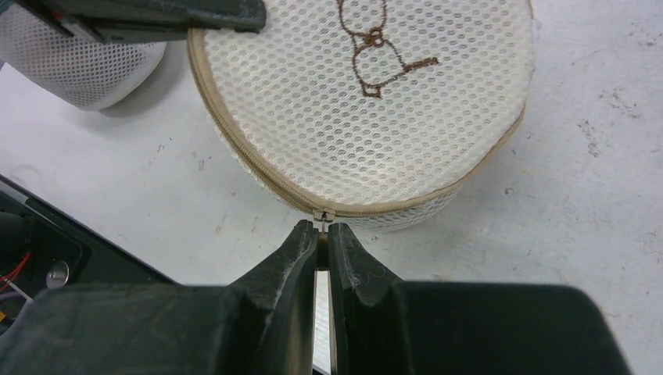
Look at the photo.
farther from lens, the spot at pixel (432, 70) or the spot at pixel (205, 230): spot at pixel (205, 230)
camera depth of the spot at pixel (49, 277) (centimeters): 34.9
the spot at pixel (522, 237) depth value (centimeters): 23.8
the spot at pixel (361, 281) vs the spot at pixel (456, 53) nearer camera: spot at pixel (361, 281)
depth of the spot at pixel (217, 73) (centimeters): 15.8
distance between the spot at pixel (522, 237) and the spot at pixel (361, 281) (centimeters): 20.4
